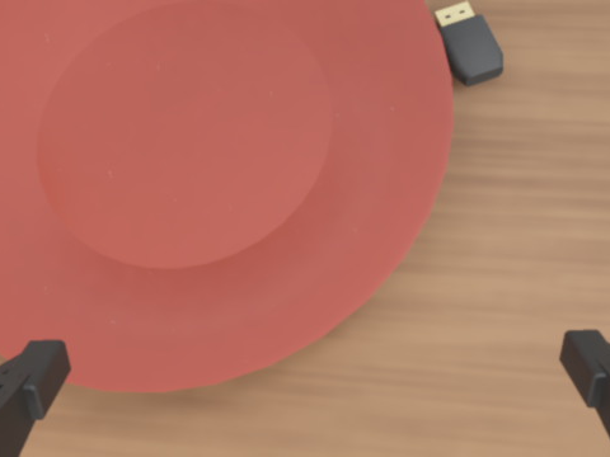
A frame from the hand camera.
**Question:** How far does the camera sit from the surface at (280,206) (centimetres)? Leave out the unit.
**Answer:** 22.4

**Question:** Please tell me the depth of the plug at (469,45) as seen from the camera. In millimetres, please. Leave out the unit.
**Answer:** 231

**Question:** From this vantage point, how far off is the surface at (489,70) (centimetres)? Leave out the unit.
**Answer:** 22.8

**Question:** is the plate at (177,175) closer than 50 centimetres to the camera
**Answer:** yes

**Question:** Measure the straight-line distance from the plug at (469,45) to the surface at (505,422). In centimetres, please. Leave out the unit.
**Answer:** 14.1

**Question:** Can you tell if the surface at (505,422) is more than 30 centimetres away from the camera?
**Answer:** no

